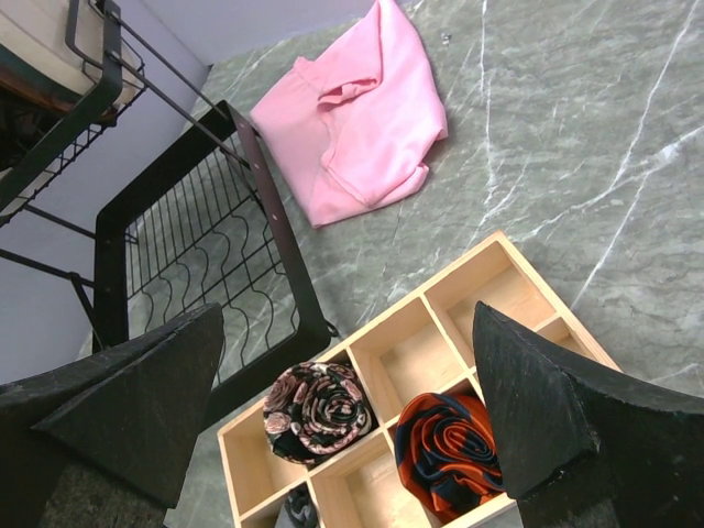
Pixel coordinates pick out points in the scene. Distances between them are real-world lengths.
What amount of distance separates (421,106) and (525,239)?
0.19 m

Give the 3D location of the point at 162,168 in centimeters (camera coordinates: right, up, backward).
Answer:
(-29.6, 13.9, -64.4)

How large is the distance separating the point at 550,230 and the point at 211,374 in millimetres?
317

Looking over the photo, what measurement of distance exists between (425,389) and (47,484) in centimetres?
32.1

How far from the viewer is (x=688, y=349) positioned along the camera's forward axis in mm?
287

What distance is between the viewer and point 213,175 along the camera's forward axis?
0.63 metres

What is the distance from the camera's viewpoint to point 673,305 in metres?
0.30

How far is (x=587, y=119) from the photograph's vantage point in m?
0.39

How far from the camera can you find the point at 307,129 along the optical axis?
1.895 ft

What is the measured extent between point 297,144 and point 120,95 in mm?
224

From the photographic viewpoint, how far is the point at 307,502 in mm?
323

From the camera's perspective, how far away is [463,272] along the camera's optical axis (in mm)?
346

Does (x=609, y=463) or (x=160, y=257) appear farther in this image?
(x=160, y=257)

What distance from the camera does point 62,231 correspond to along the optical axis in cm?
58.7

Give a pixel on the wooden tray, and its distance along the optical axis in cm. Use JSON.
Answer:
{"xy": [495, 237], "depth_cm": 33.1}

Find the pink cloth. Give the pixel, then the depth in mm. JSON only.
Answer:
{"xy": [359, 121], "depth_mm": 511}

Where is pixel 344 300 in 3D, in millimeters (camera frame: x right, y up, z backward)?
(-16, -40, -447)

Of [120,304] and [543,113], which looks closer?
[543,113]

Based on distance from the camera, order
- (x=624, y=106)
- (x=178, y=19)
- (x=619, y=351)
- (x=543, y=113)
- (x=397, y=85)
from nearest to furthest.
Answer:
1. (x=619, y=351)
2. (x=624, y=106)
3. (x=543, y=113)
4. (x=397, y=85)
5. (x=178, y=19)
